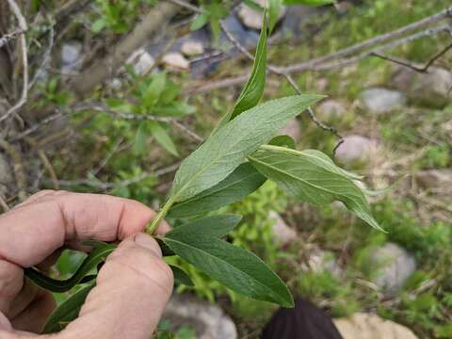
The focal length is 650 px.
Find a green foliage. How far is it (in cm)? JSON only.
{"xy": [234, 145], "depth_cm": 22.4}
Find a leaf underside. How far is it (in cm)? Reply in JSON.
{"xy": [312, 179], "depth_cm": 22.9}
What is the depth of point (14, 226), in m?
0.27
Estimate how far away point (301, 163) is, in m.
0.23
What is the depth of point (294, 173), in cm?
23.2
